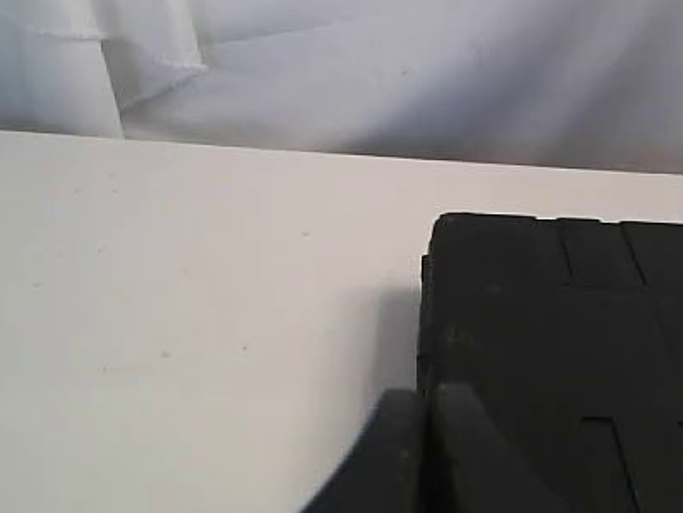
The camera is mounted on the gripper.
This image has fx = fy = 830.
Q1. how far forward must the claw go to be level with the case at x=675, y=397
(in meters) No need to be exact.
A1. 0.20 m

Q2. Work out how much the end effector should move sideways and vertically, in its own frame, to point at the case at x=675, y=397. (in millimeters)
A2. 105 mm right; 104 mm down

